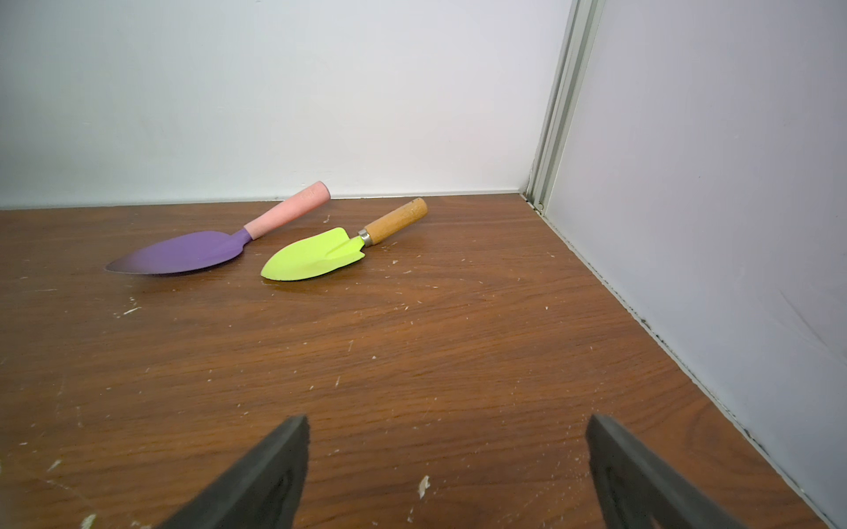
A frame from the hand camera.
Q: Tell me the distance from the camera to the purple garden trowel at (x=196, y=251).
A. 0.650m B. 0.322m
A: B.
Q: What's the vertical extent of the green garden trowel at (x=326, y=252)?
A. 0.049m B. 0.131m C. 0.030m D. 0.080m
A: C.
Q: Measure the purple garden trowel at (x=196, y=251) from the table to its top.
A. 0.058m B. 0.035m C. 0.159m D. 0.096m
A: B.
